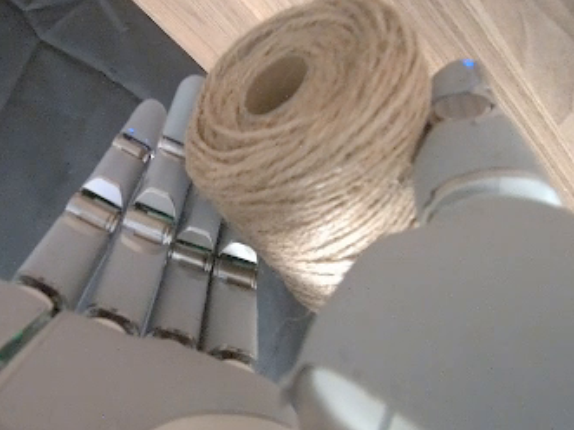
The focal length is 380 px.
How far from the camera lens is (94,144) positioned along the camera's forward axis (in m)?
0.465

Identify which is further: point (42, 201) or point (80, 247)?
point (42, 201)

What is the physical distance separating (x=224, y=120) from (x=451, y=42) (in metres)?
0.261

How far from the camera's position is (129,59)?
48.2 cm

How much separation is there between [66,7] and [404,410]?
0.550m

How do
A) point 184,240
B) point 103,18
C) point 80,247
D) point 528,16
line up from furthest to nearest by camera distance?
point 103,18
point 528,16
point 184,240
point 80,247

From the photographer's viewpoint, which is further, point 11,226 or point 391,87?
point 11,226

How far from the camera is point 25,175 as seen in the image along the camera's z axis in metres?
0.426

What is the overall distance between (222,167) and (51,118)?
44.8 cm

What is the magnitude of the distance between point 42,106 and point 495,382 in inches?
20.59

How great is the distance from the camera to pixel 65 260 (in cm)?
8.5

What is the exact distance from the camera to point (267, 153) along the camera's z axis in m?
0.095

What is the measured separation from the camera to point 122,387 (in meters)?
0.061

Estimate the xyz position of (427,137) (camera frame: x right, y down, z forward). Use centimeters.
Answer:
(2.9, -1.5, 9.5)

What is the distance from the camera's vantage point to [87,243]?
0.092m

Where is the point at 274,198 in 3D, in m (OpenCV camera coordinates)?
(-0.004, -0.004, 0.096)

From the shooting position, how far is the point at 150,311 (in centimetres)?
9.7

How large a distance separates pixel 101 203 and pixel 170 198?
0.021m

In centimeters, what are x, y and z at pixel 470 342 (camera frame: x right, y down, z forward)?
(2.1, 1.4, 5.2)

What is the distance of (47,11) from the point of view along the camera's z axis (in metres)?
0.432

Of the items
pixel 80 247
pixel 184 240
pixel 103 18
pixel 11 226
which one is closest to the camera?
pixel 80 247

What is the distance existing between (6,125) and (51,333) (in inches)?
18.70

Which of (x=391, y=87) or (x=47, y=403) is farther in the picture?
(x=391, y=87)
